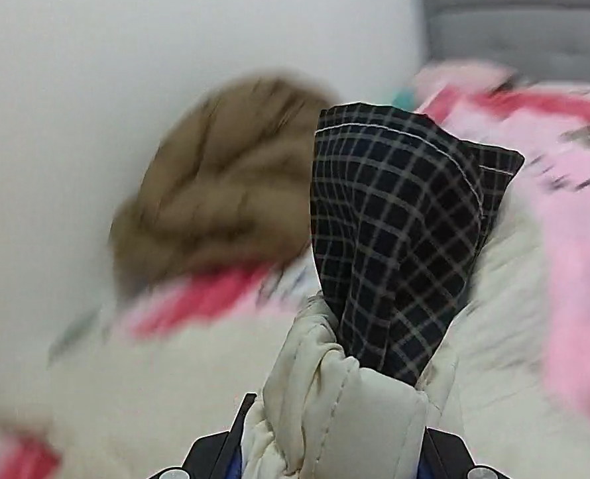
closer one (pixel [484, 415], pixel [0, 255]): pixel [484, 415]
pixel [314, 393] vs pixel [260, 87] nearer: pixel [314, 393]
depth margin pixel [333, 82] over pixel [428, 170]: 1.192 m
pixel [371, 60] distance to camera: 1.400 m
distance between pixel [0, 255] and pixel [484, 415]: 0.833 m
